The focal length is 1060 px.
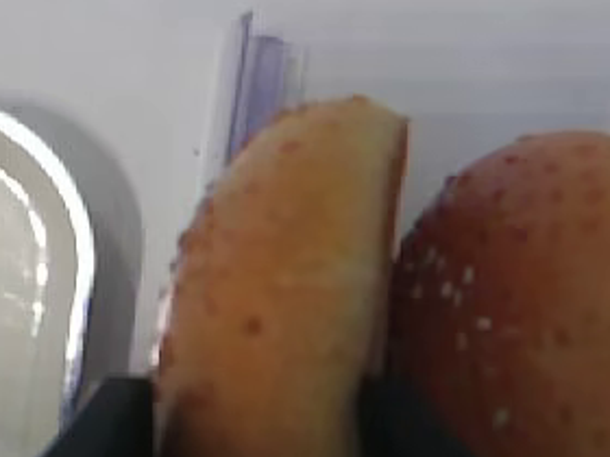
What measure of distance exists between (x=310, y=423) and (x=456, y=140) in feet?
0.388

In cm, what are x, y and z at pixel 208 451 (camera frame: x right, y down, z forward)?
(-1.0, 2.3, 10.9)

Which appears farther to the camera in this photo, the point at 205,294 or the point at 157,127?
the point at 157,127

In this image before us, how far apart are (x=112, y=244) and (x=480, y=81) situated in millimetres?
80

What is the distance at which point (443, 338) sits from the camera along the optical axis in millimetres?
138

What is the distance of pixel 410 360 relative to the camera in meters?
0.141

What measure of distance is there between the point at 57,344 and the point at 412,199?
0.076 m

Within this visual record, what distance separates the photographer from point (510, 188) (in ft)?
0.471

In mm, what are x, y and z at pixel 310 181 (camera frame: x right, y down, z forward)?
(1, -5, 119)

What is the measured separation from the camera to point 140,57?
20.6cm

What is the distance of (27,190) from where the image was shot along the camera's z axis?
202 mm

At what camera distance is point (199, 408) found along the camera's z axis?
0.361 ft

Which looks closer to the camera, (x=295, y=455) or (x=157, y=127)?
(x=295, y=455)

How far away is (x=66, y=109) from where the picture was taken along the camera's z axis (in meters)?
0.205

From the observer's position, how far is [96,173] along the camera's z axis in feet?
0.676

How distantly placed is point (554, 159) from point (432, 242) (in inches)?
0.80

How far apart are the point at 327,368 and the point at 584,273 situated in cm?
3.9

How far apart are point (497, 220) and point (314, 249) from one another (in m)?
0.038

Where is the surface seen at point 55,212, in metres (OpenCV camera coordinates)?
(-0.047, -0.003, 0.199)

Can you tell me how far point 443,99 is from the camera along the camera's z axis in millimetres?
214
